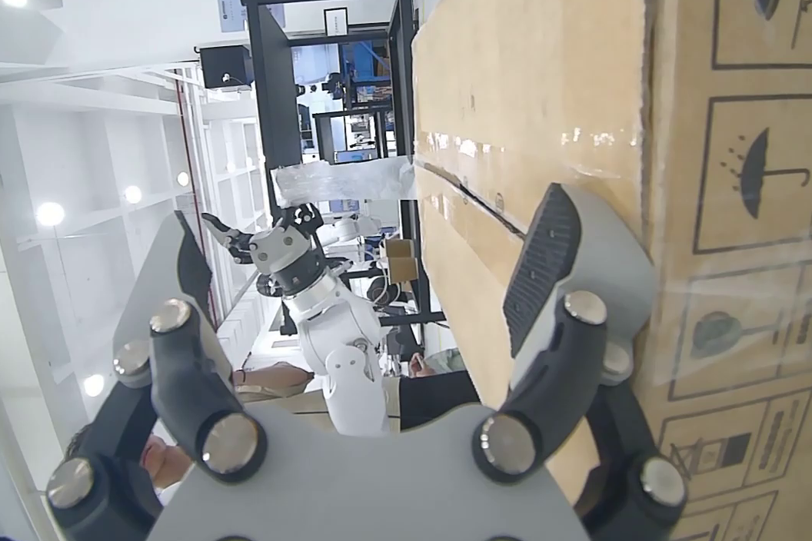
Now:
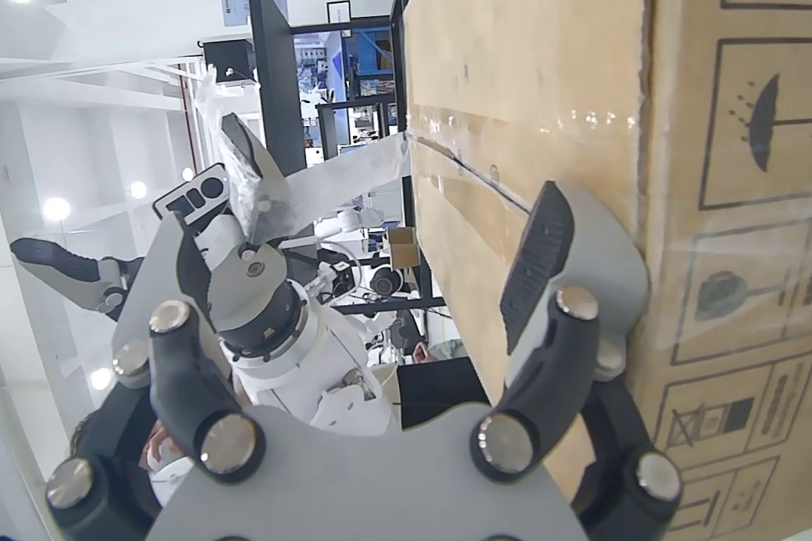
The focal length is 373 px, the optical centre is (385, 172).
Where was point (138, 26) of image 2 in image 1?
[135, 31]
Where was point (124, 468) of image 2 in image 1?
on the gripper
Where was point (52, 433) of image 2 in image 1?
[45, 441]
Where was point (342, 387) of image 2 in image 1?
moved
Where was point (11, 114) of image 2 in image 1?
[6, 119]
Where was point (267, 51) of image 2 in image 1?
[265, 62]
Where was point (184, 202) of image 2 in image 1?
hidden
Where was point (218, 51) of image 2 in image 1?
[215, 57]
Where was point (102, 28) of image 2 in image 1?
[98, 33]
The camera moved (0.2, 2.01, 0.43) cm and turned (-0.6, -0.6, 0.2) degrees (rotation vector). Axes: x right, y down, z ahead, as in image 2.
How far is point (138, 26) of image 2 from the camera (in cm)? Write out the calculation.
In image 1: (135, 31)
Lens distortion: small
Corrected for the turn = (135, 31) rotated by (0.6, 0.6, -0.2) degrees = (139, 28)
Parallax in y = 28 - 26 = 2 px, too small to triangulate
Estimated depth: about 284.5 cm
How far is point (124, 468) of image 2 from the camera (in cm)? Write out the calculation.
In image 1: it moves with the camera, so can't triangulate
Estimated depth: about 6.4 cm
